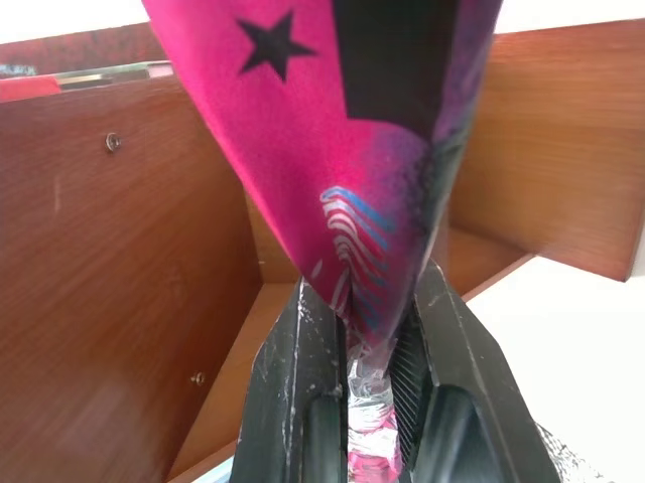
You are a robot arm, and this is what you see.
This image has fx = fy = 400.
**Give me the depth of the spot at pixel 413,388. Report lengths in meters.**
It's 0.066 m away.

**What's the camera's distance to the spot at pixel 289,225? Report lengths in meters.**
About 0.060 m from the camera.

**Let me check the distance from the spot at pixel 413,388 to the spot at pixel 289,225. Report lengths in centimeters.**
I get 3.4 cm.

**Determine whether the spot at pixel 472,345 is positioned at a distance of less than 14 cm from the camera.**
Yes.

